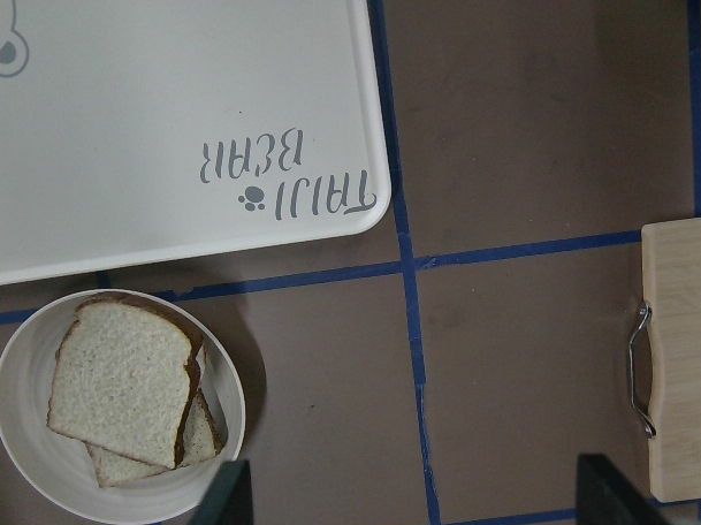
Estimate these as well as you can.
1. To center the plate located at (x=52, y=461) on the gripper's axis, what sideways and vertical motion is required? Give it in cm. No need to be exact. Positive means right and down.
[-28, 12]
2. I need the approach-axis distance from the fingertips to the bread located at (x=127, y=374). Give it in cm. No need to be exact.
24
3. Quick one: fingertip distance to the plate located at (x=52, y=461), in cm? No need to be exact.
40
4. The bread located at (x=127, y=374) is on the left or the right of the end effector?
left
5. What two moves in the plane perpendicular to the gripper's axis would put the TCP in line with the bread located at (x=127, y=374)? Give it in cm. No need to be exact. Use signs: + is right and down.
[-20, 4]
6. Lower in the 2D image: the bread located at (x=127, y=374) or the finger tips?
the finger tips
